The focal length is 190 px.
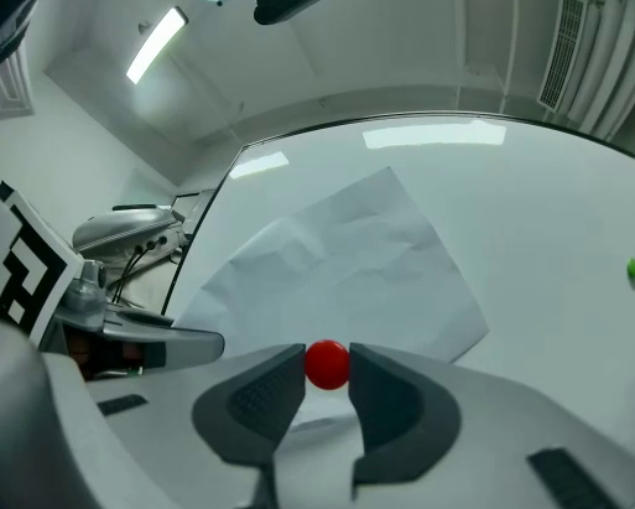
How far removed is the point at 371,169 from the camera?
0.280 metres

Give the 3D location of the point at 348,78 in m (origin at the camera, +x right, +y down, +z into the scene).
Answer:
(0.295, -1.775, 1.440)

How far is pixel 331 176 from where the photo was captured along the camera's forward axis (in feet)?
1.020

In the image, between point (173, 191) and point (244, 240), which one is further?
point (173, 191)

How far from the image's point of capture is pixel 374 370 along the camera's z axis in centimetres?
8.1

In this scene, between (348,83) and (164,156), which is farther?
(164,156)

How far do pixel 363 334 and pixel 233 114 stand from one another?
121.56 inches

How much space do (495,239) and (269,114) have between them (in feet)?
9.141

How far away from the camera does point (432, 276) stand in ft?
0.612

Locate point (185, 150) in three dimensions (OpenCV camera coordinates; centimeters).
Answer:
(-246.7, -190.7, 278.2)

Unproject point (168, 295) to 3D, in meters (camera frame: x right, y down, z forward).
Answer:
(-0.363, 0.100, 0.386)

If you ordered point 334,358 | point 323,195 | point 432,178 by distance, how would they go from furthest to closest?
point 323,195, point 432,178, point 334,358

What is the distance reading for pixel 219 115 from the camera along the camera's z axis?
7.110 ft

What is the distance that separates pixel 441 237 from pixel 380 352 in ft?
0.572

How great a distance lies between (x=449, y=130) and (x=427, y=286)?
0.282 m

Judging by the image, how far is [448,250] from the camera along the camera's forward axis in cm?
18.9

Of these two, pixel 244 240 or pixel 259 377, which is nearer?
pixel 259 377

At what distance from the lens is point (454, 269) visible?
6.99 inches

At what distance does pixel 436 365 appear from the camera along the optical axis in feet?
0.209

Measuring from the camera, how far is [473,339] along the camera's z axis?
0.474 feet

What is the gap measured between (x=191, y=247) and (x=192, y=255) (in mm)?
34

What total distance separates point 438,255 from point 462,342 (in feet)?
0.321

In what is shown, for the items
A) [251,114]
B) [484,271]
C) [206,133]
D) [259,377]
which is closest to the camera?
[259,377]
